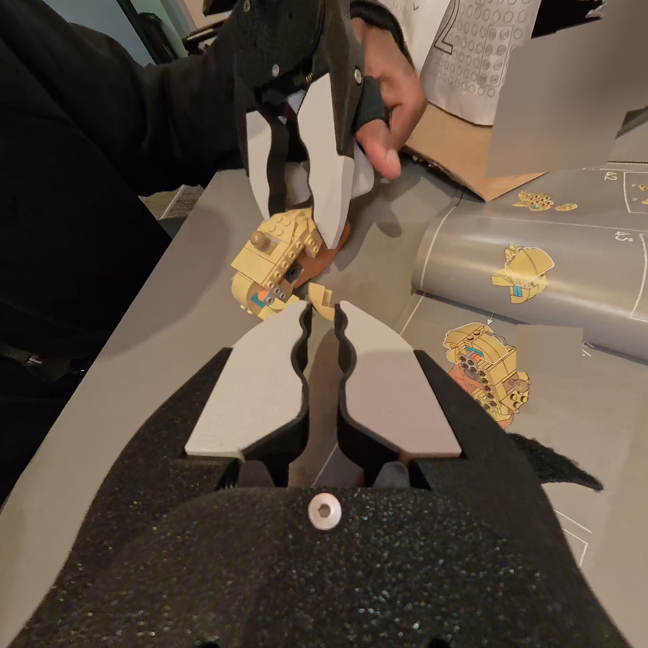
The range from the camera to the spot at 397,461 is 6.4 centimeters.
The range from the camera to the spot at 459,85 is 24.3 centimeters.
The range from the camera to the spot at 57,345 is 26.0 centimeters.
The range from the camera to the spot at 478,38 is 21.0 centimeters.
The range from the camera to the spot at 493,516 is 5.3 centimeters.
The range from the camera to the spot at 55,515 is 19.9 centimeters.
